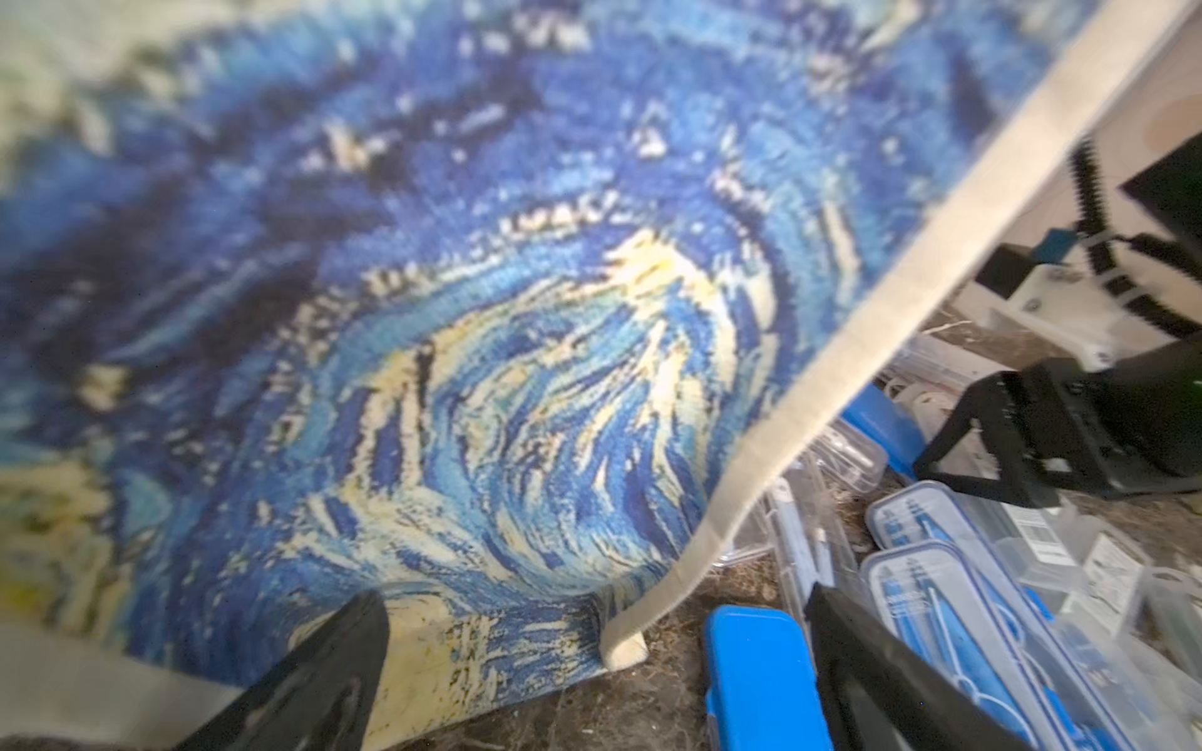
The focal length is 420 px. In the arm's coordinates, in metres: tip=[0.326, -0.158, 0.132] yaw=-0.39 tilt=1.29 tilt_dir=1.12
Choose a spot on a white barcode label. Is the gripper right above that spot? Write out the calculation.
White barcode label: pixel (1045, 543)
Where the gripper would land: (537, 722)
Error right in the picture ~ 0.292 m
Error up in the picture ~ 0.082 m
Picture right, in the arm's axes = (cos(yaw), sin(yaw)) = (cos(-0.39), sin(-0.39)) = (0.925, -0.380)
Picture up, in the arm's axes = (-sin(yaw), cos(yaw)) = (0.380, 0.925)
Move = error right * picture right + error up * picture up = 0.292 * (0.925, -0.380) + 0.082 * (0.380, 0.925) = (0.301, -0.035) m
Goal = tip + move = (0.326, -0.158) + (0.301, -0.035) = (0.627, -0.193) m
Length of the move = sqrt(0.301**2 + (-0.035)**2) = 0.303 m
Lined up (within 0.02 m)? 0.303 >= 0.02, so no
